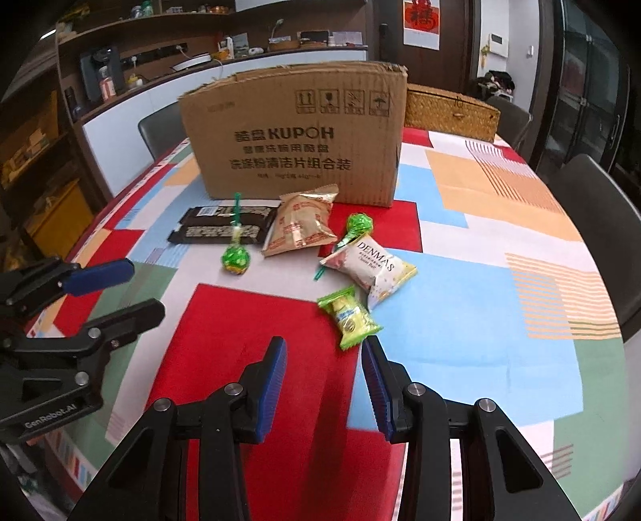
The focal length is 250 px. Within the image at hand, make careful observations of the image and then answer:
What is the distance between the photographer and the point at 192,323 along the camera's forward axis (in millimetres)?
181

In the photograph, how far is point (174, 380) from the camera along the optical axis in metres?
0.149

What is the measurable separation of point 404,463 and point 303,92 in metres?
0.282

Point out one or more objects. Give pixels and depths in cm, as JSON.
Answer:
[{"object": "small green packet", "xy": [348, 316], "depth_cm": 16.5}, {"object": "tan pouch", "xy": [301, 224], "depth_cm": 20.7}, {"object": "cardboard box", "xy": [296, 132], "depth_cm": 20.1}, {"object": "table", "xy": [460, 341], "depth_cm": 16.0}]

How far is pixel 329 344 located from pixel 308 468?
8.6 cm

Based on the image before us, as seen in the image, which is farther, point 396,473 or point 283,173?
point 283,173

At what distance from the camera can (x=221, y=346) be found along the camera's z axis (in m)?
0.168

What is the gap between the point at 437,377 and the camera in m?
0.145

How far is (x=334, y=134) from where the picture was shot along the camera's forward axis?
0.646ft

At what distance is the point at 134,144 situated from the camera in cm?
72.3

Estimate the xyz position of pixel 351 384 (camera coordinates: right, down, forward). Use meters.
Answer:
(0.018, 0.070, 0.148)

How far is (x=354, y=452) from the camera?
0.393 feet

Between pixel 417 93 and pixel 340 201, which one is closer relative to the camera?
pixel 340 201

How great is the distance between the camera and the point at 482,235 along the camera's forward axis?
0.228m

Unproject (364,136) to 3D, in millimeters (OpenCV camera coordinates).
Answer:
(36, -124, 193)

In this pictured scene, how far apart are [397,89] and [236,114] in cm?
14.9

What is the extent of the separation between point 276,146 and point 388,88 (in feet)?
0.394

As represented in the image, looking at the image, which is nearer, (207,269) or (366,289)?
(366,289)
